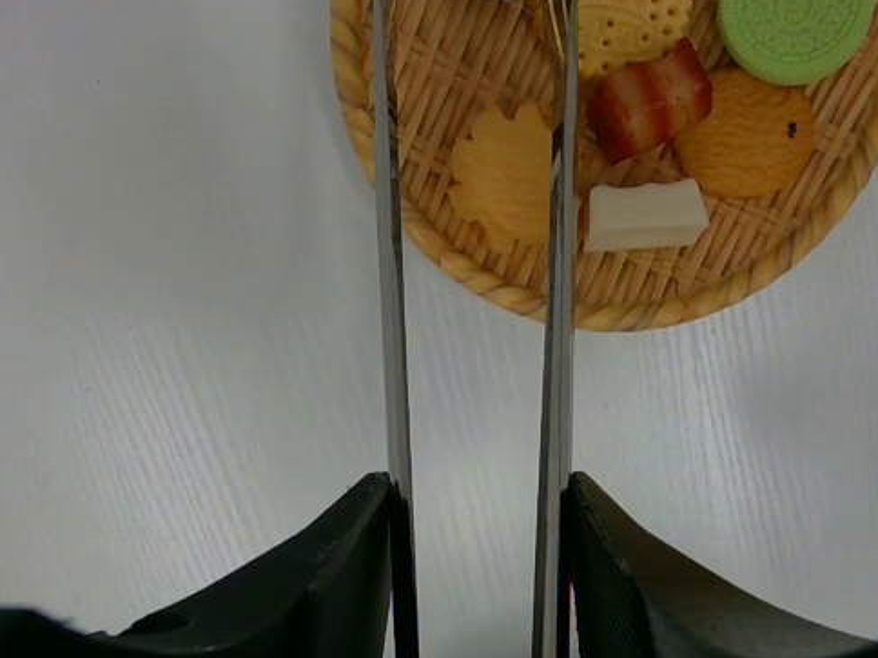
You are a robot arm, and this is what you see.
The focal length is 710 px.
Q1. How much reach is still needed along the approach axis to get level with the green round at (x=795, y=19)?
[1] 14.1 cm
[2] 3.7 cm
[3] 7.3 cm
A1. [1]

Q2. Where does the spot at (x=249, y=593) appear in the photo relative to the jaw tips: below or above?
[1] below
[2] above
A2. [1]

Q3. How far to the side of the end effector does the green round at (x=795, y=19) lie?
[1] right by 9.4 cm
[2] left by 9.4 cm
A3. [1]

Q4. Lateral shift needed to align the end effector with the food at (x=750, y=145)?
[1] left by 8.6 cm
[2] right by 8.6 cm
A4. [2]

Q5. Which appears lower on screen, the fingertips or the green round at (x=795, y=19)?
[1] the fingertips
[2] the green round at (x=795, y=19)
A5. [1]

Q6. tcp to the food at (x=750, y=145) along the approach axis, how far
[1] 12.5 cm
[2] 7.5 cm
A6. [1]

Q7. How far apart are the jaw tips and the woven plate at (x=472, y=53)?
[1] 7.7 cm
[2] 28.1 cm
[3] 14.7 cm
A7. [3]

